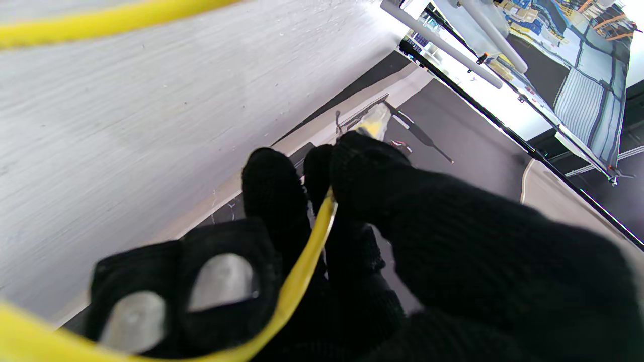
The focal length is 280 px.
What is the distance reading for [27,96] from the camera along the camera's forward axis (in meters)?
0.123

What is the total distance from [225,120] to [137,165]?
10.1 centimetres

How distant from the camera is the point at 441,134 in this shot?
80.0cm

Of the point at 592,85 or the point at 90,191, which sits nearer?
the point at 90,191

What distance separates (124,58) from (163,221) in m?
0.282

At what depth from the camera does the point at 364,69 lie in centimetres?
71.8

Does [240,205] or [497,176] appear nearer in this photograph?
[240,205]

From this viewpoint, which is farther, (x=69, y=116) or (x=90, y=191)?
(x=90, y=191)

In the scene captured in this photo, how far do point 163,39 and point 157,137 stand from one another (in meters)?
0.089

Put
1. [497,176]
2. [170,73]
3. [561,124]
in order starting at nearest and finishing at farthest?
[170,73] → [497,176] → [561,124]

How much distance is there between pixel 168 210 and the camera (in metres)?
0.359

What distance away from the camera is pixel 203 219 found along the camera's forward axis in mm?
447

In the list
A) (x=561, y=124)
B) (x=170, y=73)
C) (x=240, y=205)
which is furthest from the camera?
(x=561, y=124)

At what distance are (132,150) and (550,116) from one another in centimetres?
174.2

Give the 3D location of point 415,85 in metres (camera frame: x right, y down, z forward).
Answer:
(0.315, -0.309, 0.882)

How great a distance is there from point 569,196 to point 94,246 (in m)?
1.207

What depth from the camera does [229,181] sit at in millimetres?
478

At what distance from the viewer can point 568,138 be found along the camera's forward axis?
1352mm

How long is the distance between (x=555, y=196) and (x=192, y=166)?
3.406ft

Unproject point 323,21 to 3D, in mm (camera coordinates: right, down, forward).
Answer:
(7, -187, 320)

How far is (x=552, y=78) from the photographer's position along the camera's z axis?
1.483 meters

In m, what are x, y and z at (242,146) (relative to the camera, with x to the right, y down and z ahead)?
(-0.112, -0.053, 0.408)

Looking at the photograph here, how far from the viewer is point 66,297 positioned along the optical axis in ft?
1.013
